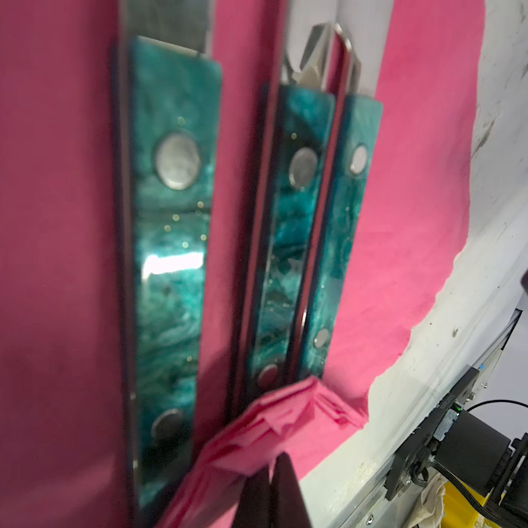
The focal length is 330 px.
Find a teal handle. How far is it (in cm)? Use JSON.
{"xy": [305, 107], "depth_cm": 5.5}
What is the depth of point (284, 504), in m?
0.073
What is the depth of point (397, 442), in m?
0.277
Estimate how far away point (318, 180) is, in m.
0.064
